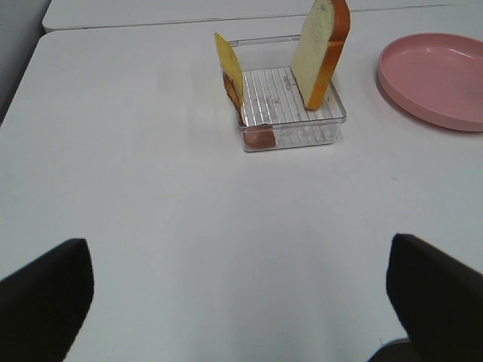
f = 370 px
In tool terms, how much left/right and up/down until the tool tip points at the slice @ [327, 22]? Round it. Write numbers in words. four inches to the right, then three inches up
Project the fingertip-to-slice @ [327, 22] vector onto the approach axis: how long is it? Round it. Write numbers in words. fifteen inches
